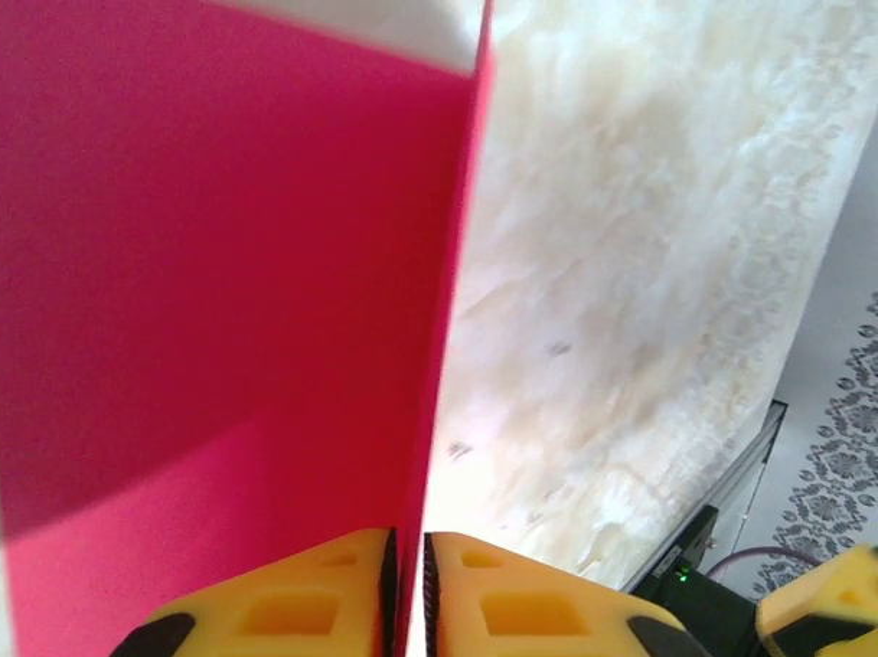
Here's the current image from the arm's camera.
(1) how far do my fingers have to go to hit the pink paper at (216,193), each way
Answer in a sentence.
Solution: For the tool tip to get to the pink paper at (216,193), move it 32 mm left, 55 mm up and 23 mm forward.
